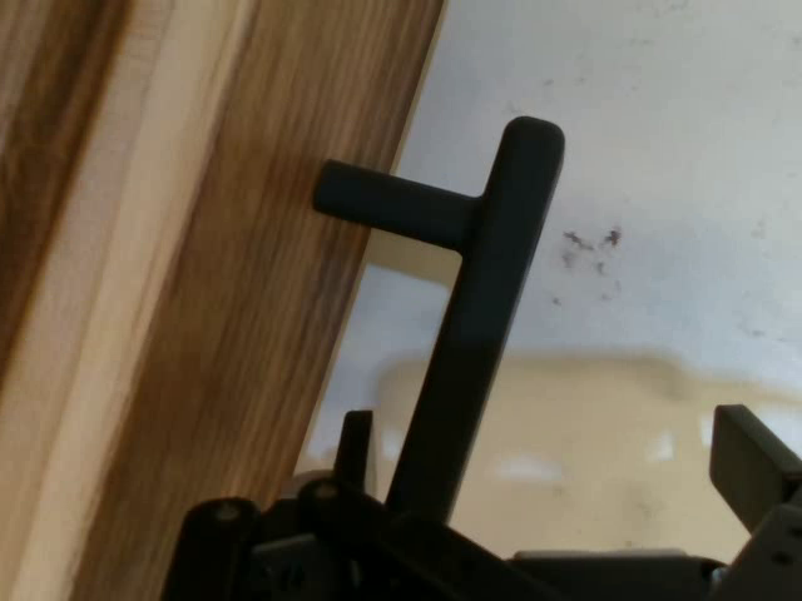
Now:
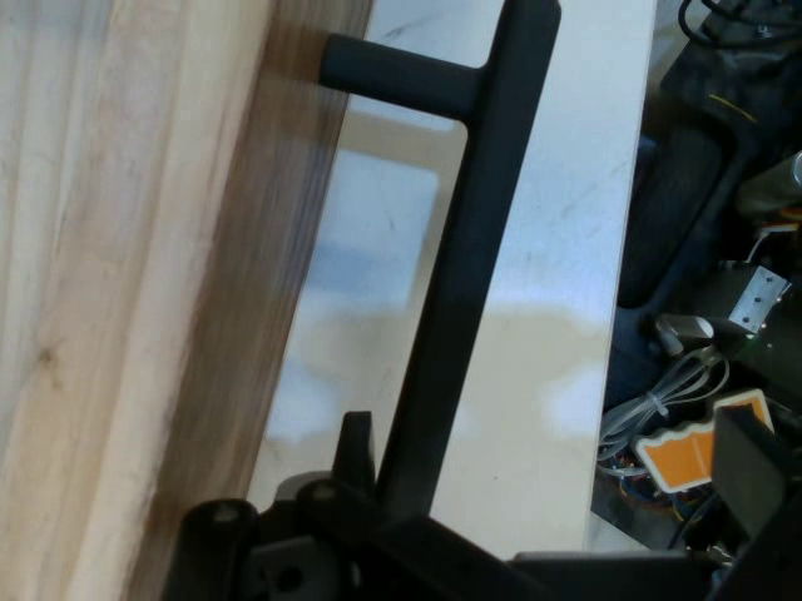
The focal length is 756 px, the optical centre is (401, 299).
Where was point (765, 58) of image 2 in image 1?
out of view
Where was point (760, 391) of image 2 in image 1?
out of view
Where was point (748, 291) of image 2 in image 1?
out of view
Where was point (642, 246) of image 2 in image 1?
out of view
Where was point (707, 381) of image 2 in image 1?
out of view
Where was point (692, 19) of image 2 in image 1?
out of view
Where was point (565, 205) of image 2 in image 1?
out of view
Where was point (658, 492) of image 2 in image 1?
out of view
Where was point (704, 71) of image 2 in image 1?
out of view
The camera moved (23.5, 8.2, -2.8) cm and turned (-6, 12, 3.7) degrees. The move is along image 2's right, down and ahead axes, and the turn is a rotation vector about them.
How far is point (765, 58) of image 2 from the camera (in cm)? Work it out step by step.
Match in image 1: out of view, so can't triangulate
Estimated depth ≈ 112.6 cm
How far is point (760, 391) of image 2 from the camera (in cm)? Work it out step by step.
Match in image 1: out of view, so can't triangulate
Estimated depth ≈ 97.2 cm
